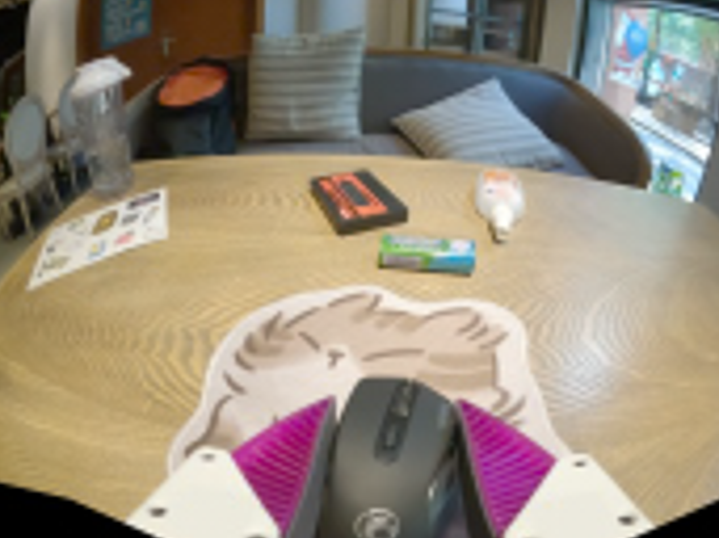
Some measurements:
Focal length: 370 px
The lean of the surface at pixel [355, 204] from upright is 88°.
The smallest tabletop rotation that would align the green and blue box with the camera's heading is 79°.
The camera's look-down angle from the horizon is 38°.
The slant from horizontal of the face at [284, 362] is 0°.
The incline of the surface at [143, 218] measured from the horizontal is 0°.
